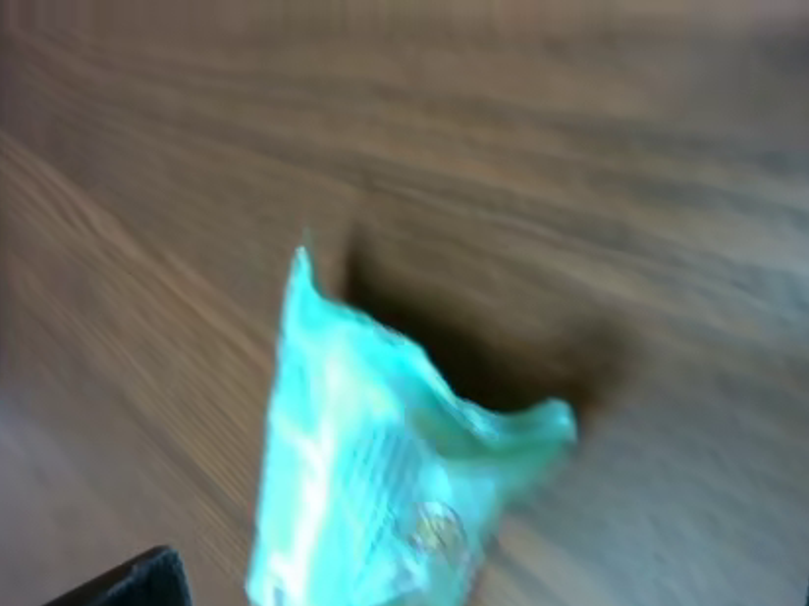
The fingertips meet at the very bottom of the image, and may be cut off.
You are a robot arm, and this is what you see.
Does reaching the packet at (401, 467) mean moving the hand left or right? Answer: Left.
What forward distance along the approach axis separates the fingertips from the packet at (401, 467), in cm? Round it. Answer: 4 cm.
